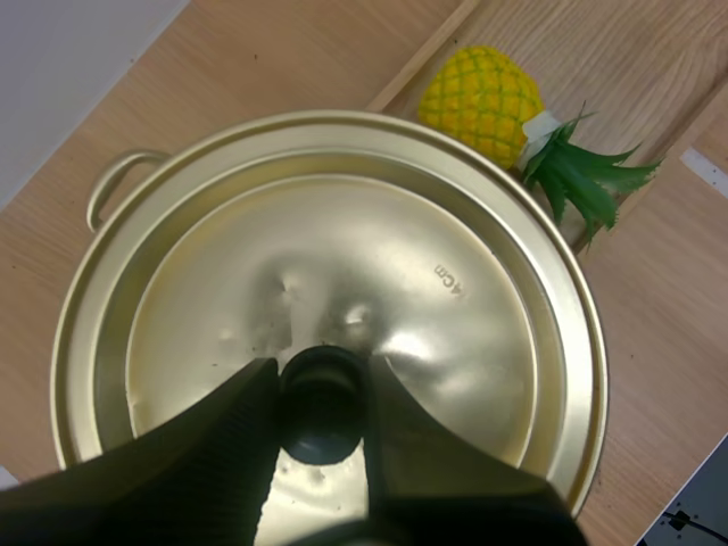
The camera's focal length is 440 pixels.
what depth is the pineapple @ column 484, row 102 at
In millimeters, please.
223 millimeters
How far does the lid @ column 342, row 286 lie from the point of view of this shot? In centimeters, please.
14.4 centimeters
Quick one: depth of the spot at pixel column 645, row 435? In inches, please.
10.8 inches
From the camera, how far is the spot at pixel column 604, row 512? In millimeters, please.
272 millimeters
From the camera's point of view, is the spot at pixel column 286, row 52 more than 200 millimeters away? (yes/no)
Yes
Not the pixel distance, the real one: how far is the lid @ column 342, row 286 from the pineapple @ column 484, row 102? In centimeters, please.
13.7 centimeters
